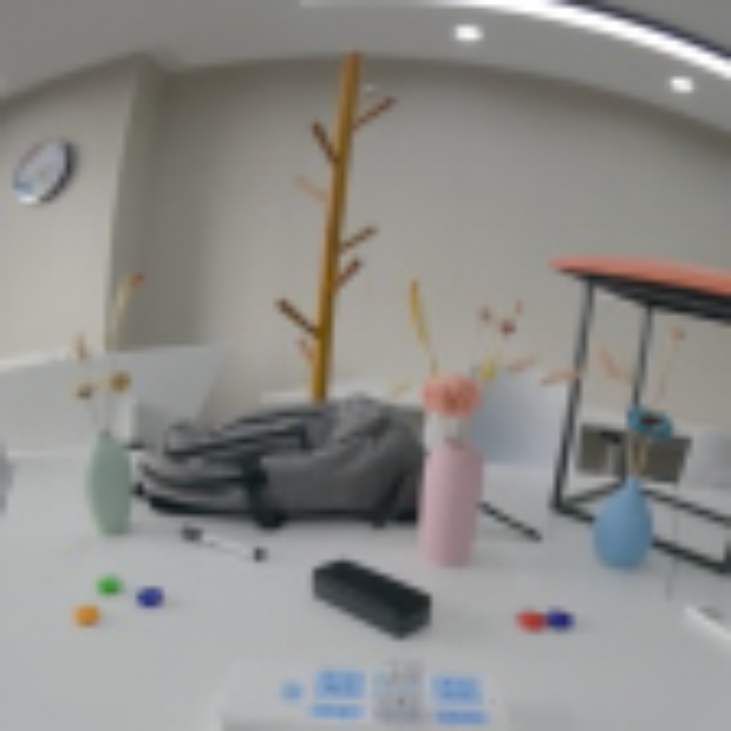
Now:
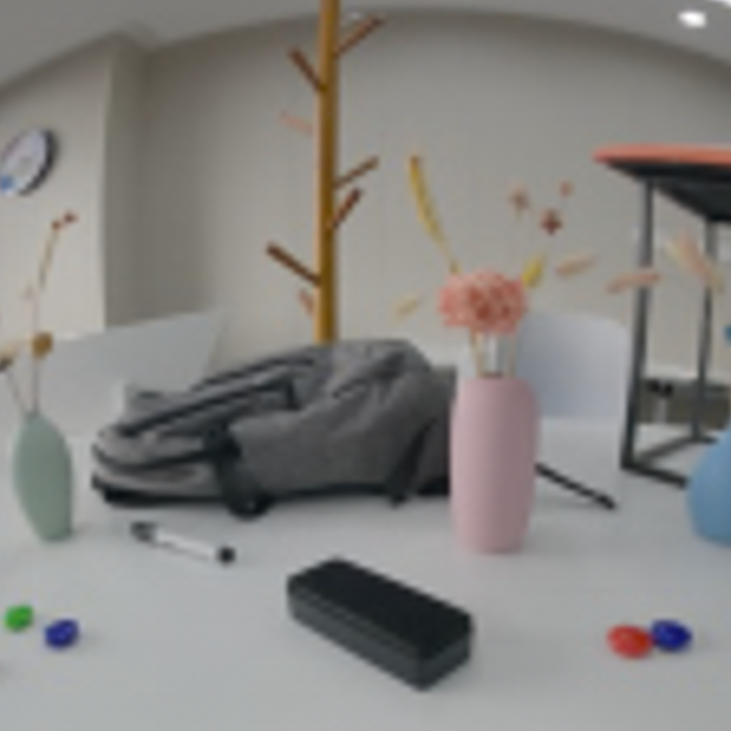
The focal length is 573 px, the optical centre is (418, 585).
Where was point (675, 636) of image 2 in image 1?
[561, 619]
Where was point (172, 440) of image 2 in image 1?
[214, 466]
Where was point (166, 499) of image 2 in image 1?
[205, 510]
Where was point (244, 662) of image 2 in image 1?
[285, 619]
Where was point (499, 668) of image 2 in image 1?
[446, 630]
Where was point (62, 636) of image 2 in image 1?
[151, 598]
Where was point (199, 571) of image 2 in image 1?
[239, 564]
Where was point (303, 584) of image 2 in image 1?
[323, 573]
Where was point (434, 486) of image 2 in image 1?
[406, 515]
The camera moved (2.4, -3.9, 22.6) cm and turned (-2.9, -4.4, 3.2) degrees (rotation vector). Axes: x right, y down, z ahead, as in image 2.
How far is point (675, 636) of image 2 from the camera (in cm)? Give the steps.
Same point in image 1: (561, 619)
Lens distortion: too large to triangulate
Depth ≈ 37.1 cm
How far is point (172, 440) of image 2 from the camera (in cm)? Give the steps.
Same point in image 1: (214, 466)
Lens distortion: too large to triangulate
Depth ≈ 58.3 cm
